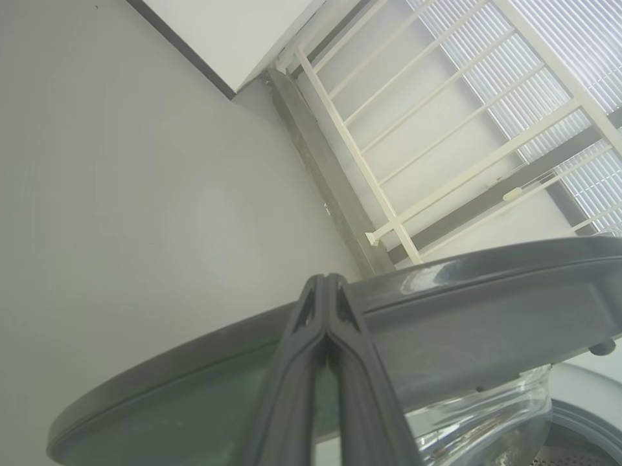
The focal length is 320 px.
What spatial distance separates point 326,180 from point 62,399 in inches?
47.94

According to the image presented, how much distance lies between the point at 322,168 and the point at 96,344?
1.171m

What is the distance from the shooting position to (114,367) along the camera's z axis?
1.854 feet

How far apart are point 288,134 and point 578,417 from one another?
1.572 meters

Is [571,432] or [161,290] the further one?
[161,290]

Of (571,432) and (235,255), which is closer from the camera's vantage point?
(571,432)

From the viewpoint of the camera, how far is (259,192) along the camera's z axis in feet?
3.966

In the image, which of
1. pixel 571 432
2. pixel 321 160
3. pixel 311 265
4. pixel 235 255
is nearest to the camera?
pixel 571 432

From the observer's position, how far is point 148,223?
0.795 metres

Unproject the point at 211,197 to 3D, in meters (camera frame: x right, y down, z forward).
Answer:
(-0.302, -0.108, 1.011)

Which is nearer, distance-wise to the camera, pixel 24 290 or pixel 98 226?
pixel 24 290

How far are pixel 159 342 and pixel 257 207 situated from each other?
0.602 meters

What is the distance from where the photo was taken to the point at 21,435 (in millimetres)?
431

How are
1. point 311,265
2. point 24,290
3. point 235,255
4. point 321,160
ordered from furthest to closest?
point 321,160
point 311,265
point 235,255
point 24,290

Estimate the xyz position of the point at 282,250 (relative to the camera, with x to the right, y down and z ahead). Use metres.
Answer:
(-0.091, 0.063, 1.115)

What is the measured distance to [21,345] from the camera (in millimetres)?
492

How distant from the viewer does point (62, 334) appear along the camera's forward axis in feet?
1.773

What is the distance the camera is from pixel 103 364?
21.98 inches

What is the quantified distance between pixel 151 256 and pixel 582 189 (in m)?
1.388

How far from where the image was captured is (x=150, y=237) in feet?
2.556

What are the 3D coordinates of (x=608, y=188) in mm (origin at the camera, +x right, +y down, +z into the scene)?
(1082, -168, 1029)

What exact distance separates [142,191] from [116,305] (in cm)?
32.5

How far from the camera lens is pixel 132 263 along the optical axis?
706mm
